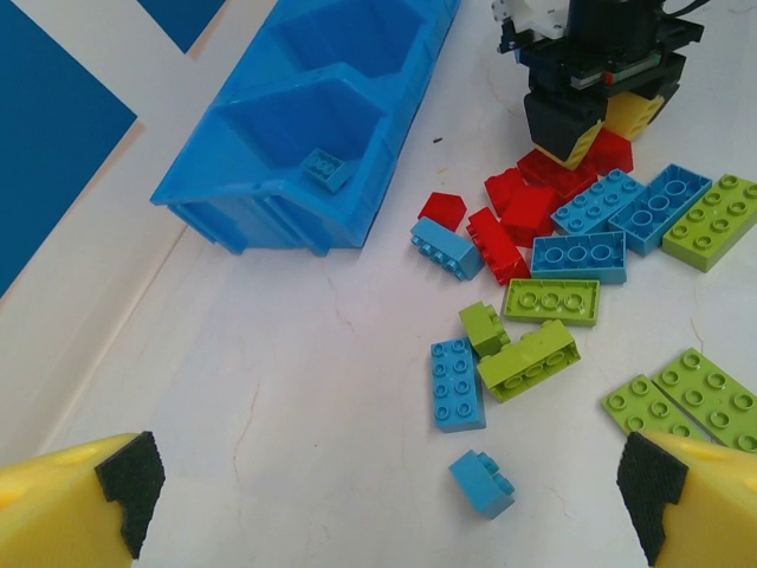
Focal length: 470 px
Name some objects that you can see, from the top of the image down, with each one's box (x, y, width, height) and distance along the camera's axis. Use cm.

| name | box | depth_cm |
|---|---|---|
| blue toy brick | [151, 0, 309, 254] | 45.6 |
| blue toy brick | [302, 149, 50, 44] | 53.0 |
| blue toy brick | [609, 164, 103, 92] | 33.3 |
| red toy brick | [484, 168, 42, 49] | 40.4 |
| blue toy brick | [552, 169, 93, 65] | 34.8 |
| green toy brick | [662, 175, 95, 97] | 30.3 |
| red toy brick | [500, 187, 61, 60] | 36.1 |
| red toy brick | [418, 192, 49, 40] | 41.7 |
| red toy brick | [467, 207, 63, 78] | 36.0 |
| blue toy brick | [412, 218, 72, 61] | 37.0 |
| blue toy brick | [531, 231, 96, 53] | 33.3 |
| green toy brick | [503, 279, 97, 48] | 32.9 |
| green toy brick | [459, 302, 51, 55] | 32.6 |
| green toy brick | [477, 321, 104, 81] | 30.0 |
| blue toy brick | [431, 338, 55, 95] | 32.5 |
| green toy brick | [653, 348, 104, 105] | 25.7 |
| green toy brick | [602, 375, 107, 66] | 27.9 |
| blue toy brick | [449, 451, 66, 67] | 28.1 |

